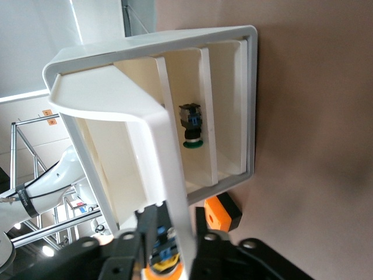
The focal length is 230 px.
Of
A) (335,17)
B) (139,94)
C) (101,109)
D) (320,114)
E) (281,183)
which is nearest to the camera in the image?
(101,109)

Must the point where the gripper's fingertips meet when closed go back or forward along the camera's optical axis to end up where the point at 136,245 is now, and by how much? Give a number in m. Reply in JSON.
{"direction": "back", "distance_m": 0.054}

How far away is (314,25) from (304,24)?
0.01m

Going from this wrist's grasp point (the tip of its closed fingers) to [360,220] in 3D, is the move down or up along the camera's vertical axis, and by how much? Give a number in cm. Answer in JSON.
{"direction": "down", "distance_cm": 3.3}

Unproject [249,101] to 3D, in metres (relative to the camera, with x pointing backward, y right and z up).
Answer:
(-0.377, 0.103, 0.068)

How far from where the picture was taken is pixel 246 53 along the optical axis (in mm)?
345

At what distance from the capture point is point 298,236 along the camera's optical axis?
38.5 centimetres

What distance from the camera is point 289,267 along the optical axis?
0.309ft

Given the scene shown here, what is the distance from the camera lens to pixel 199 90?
1.221 ft

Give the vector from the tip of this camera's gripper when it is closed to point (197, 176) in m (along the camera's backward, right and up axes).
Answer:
(-0.279, 0.028, -0.004)

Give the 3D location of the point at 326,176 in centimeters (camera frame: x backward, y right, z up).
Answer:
(-30.1, 18.6, -4.5)

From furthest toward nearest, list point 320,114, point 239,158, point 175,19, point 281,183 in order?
point 175,19, point 239,158, point 281,183, point 320,114

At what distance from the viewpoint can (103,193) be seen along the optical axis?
0.31 meters

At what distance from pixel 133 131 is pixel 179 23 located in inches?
14.39

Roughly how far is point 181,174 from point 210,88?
0.746 ft

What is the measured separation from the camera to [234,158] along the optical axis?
460 mm

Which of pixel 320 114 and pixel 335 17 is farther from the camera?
pixel 320 114

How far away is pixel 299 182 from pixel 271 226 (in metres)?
0.15

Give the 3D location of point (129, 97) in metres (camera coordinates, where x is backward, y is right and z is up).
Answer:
(-0.159, -0.041, 0.032)

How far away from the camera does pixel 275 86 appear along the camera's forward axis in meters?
0.34

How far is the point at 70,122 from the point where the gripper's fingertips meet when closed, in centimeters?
17.3

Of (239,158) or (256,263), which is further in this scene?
(239,158)

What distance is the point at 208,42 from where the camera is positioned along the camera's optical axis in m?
0.30

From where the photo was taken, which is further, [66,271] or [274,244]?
[274,244]

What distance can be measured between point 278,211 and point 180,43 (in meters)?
0.34

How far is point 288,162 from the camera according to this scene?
36.1 cm

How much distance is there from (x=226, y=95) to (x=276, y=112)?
9.6 cm
